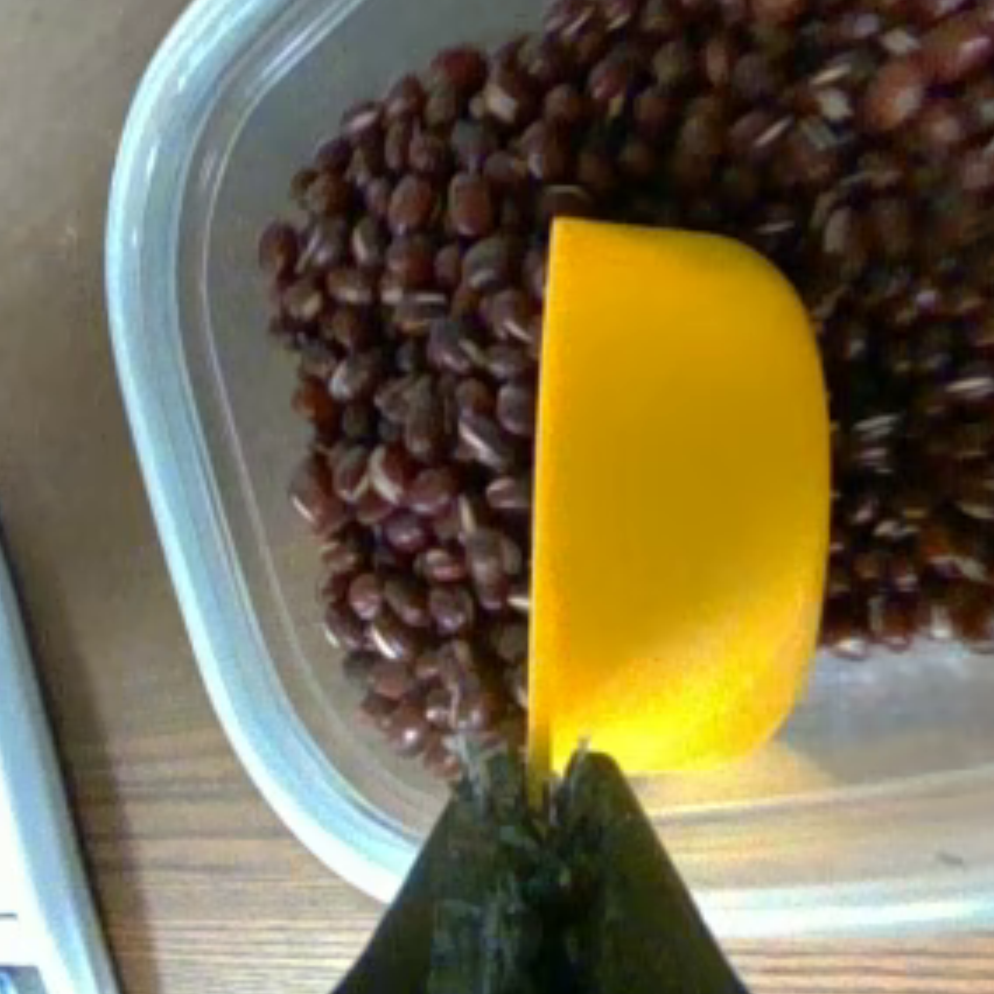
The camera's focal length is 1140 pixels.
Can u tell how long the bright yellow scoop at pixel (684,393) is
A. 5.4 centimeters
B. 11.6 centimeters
A. 5.4 centimeters
